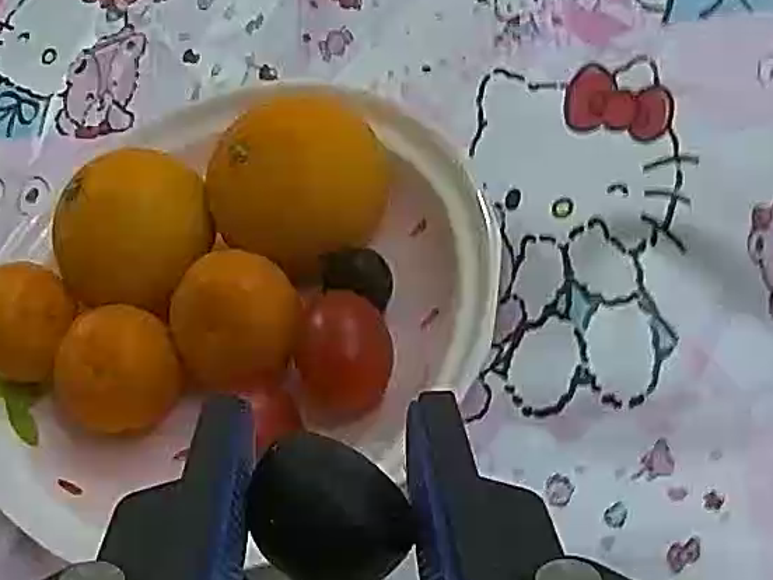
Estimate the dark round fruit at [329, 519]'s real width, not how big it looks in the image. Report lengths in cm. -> approx. 2.4 centimetres
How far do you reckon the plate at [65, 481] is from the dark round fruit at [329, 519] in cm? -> approx. 19.0 centimetres
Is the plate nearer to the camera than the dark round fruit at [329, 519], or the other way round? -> the dark round fruit
